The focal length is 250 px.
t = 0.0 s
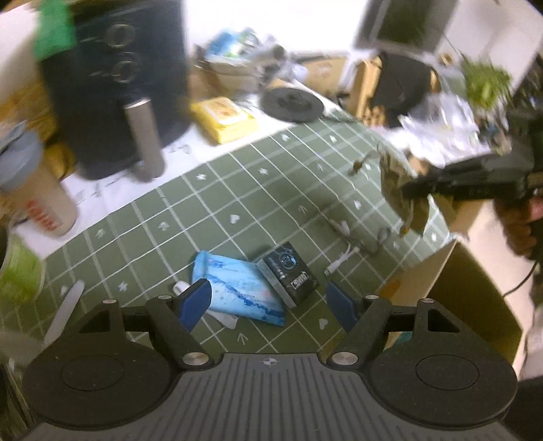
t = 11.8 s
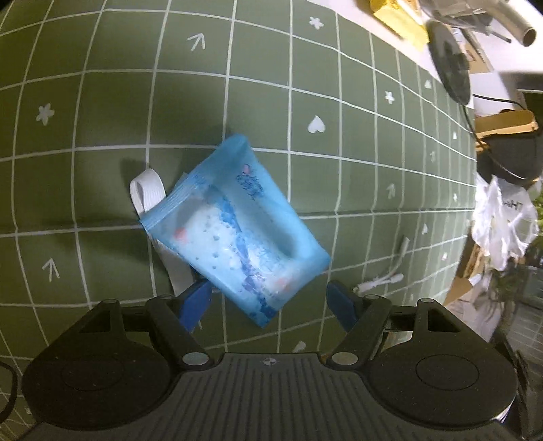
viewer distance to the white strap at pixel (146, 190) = 0.125 m
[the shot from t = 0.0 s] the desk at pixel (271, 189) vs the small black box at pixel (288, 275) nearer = the small black box
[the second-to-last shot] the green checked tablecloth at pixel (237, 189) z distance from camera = 0.404 m
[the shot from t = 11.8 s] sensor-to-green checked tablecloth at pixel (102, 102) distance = 0.107 m
